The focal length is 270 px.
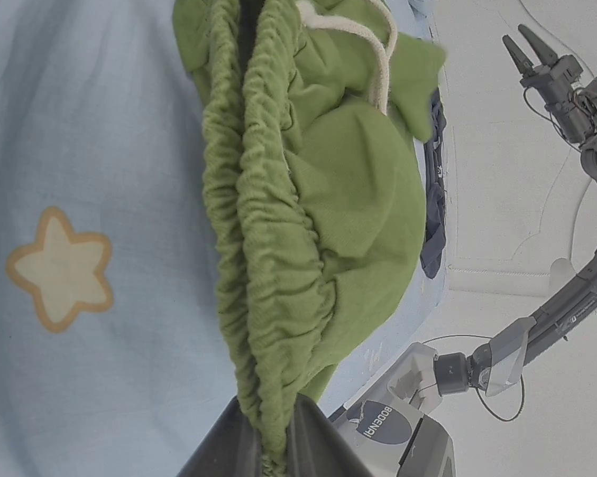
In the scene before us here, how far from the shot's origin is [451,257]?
3.074ft

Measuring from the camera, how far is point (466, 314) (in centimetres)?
85.3

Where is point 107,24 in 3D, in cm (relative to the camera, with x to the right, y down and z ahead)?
(-7.3, -8.7, 7.6)

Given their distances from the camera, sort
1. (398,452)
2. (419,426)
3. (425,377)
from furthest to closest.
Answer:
(425,377), (419,426), (398,452)

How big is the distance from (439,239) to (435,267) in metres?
0.105

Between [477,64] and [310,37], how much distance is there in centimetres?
120.5

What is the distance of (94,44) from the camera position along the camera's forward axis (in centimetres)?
7.4

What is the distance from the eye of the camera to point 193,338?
0.112 meters

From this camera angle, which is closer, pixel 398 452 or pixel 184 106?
pixel 184 106

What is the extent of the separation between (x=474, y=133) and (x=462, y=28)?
50.4cm

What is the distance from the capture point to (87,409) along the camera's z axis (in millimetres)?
70

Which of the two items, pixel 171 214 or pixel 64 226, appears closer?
pixel 64 226

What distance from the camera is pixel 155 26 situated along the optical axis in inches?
3.69

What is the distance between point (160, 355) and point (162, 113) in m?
0.102

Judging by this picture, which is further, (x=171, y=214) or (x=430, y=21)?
(x=430, y=21)

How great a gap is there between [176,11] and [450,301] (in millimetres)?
1063

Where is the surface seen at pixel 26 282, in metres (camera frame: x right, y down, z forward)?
(-0.083, 0.013, 0.059)

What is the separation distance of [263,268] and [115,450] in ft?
0.317

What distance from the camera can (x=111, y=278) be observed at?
0.084 meters

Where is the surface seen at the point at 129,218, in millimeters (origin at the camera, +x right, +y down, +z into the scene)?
(-63, -8, 91)

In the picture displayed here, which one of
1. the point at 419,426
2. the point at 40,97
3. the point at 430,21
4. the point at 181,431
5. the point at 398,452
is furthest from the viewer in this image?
the point at 430,21

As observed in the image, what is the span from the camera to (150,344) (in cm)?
9.5

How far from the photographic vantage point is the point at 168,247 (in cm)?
10.5
